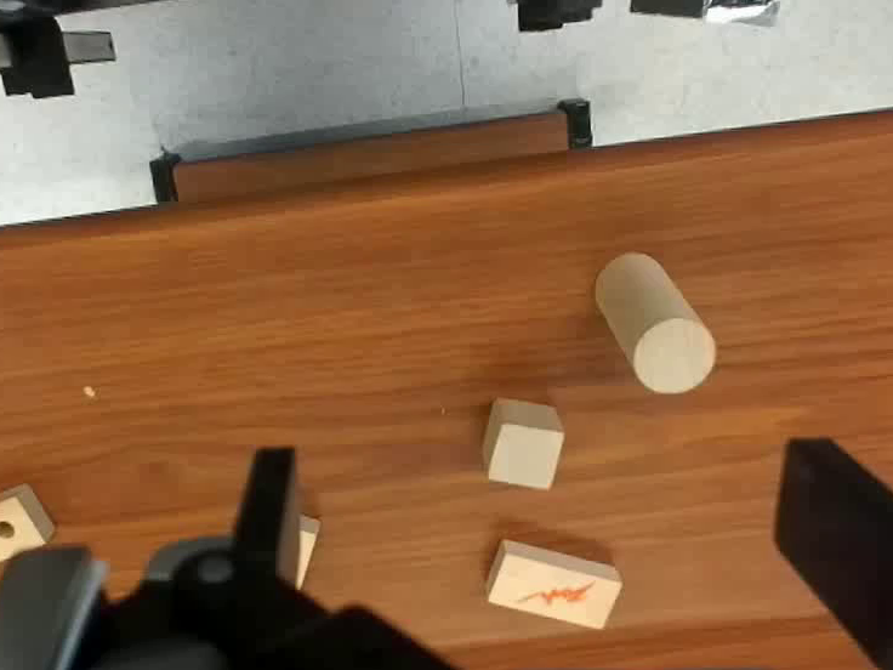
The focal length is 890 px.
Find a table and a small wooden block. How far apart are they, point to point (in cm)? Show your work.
Table: at (283, 341), depth ≈ 40.8 cm
Small wooden block: at (524, 446), depth ≈ 40.1 cm
Difference across the image ≈ 11.9 cm
Depth difference = 40.8 - 40.1 = 0.7 cm
Total distance = √(difference across the image² + depth difference²) = √(11.9² + 0.7²) = 11.9 cm
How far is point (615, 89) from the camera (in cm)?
106.1
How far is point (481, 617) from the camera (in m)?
0.461
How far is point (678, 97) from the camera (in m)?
1.062
